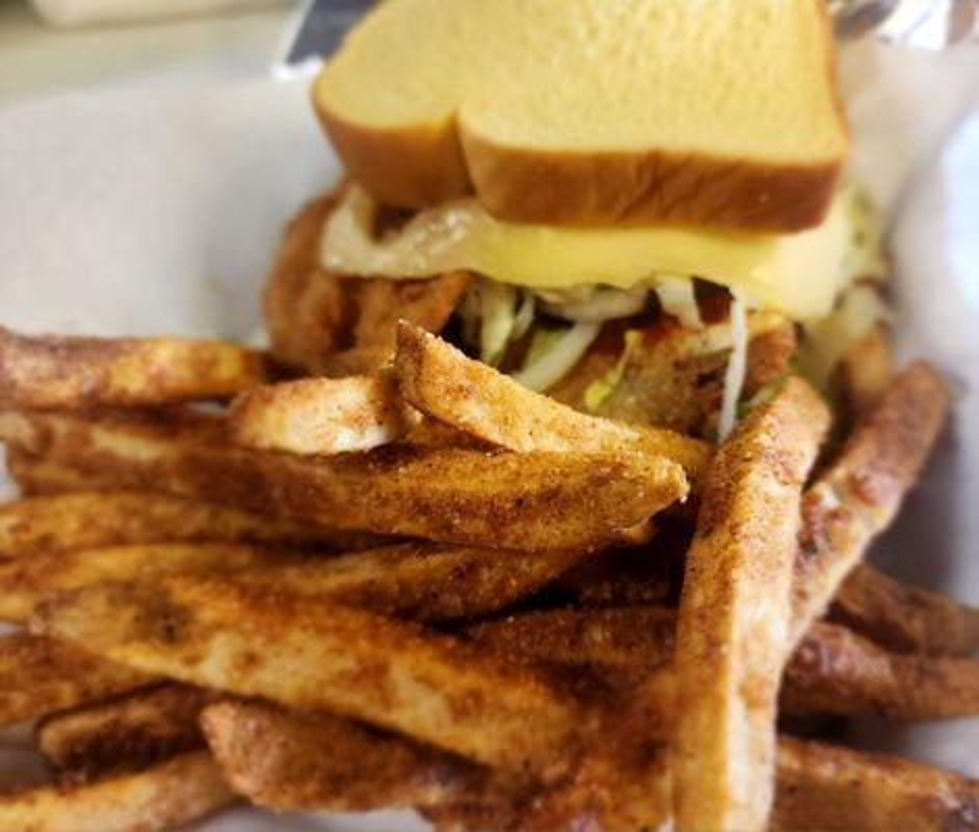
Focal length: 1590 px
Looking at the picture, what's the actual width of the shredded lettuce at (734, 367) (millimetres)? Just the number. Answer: 4
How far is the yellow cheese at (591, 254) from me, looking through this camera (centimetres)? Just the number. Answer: 31.7
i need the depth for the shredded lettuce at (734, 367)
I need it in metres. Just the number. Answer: 0.304
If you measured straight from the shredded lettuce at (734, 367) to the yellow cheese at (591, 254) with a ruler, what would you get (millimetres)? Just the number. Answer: 37
